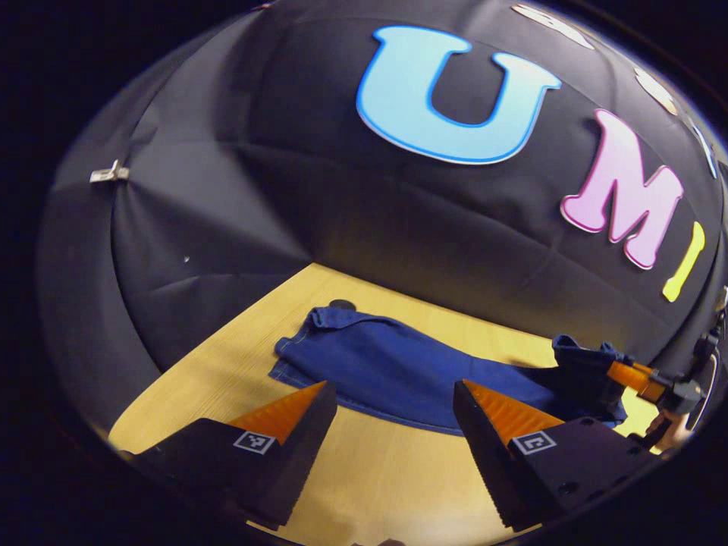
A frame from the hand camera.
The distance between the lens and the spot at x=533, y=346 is 47 centimetres.
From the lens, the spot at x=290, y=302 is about 46 centimetres away.
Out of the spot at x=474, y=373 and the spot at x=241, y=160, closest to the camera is the spot at x=474, y=373.
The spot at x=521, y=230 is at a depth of 36 centimetres.
